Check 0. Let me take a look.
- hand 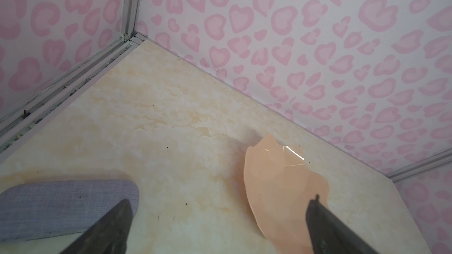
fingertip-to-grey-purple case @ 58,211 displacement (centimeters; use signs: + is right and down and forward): -19, +11, +8
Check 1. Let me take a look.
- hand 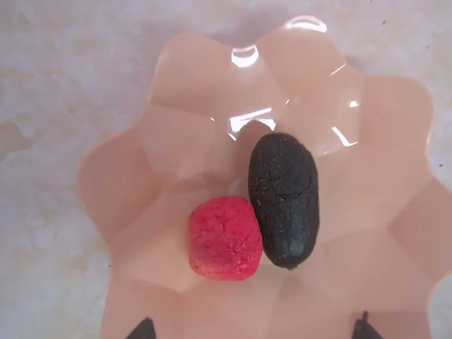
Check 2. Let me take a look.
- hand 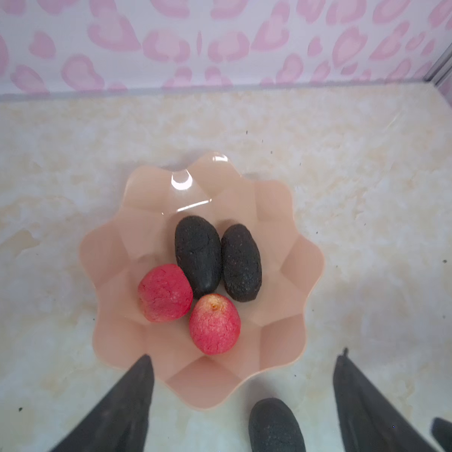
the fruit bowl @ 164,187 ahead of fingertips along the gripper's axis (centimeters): 24
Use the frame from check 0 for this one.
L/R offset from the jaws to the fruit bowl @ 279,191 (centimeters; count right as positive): +15
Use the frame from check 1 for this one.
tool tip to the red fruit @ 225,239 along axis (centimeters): 7
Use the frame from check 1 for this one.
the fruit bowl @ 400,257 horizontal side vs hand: right
